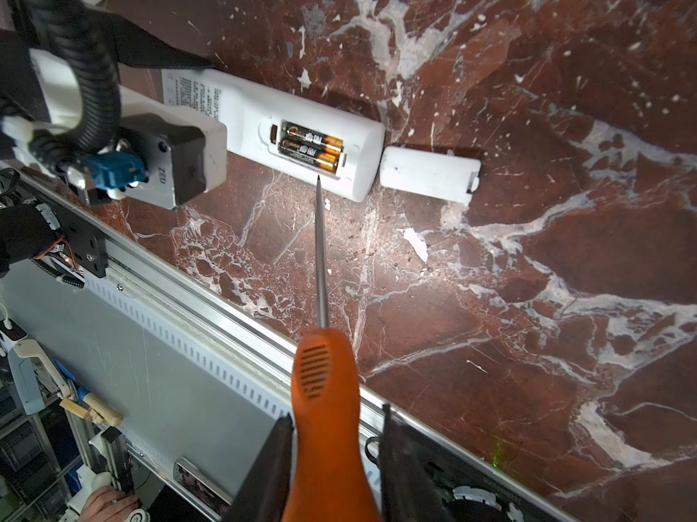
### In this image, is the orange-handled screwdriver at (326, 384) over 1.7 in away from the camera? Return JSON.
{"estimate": true}

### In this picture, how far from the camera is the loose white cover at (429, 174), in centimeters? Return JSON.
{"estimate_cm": 19.0}

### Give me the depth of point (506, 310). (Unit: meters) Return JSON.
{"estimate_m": 0.214}

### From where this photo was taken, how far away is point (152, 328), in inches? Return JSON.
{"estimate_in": 15.6}

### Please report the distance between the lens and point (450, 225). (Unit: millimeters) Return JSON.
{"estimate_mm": 206}

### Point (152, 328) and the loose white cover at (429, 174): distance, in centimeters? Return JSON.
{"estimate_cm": 40.9}

